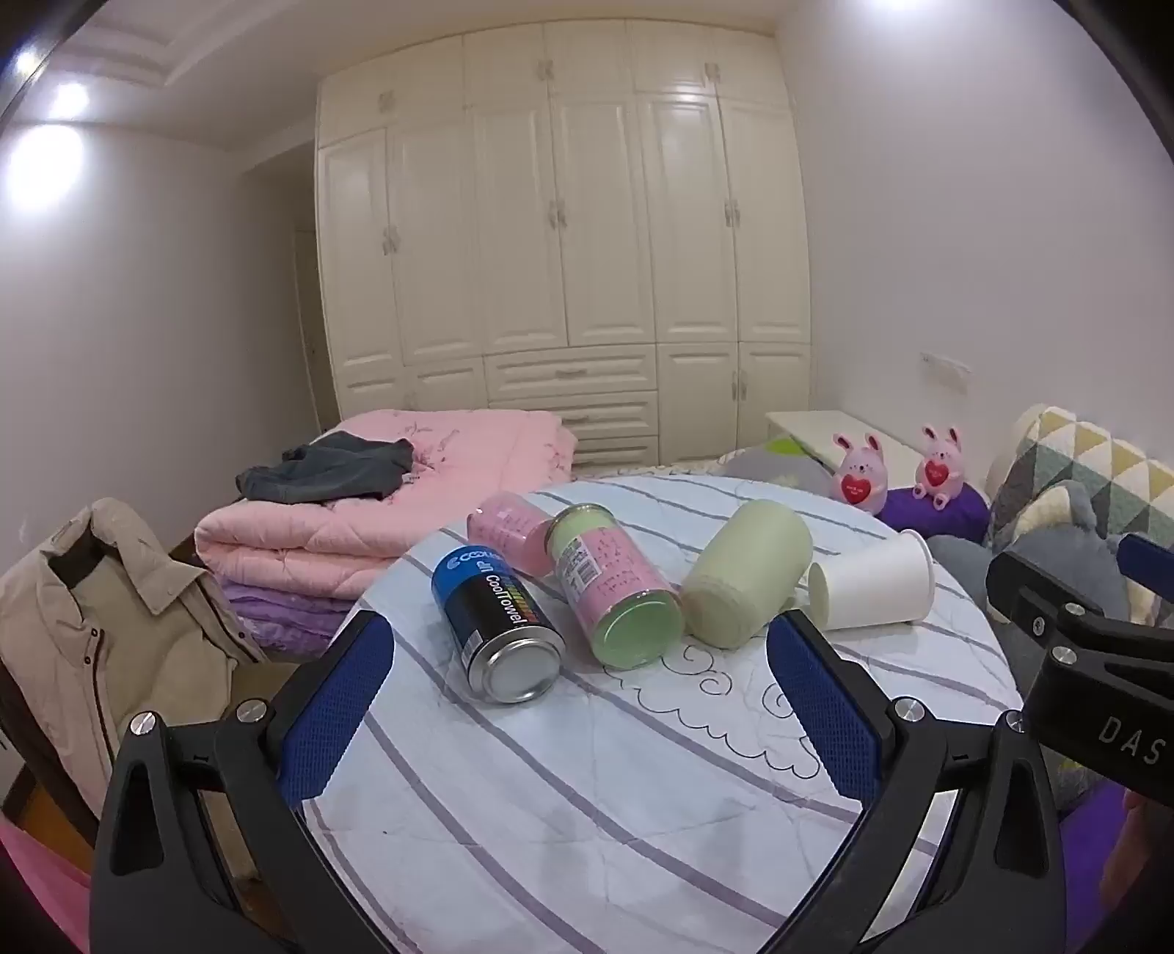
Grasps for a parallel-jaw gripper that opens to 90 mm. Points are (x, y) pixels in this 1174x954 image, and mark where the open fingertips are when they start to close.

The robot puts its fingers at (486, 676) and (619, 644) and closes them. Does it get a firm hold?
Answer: No

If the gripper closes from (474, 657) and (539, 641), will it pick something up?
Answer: No

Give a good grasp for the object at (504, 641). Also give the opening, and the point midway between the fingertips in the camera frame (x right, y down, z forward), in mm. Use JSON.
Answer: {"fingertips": [[434, 638], [544, 604]], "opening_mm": 80, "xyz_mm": [-59, 95, 295]}

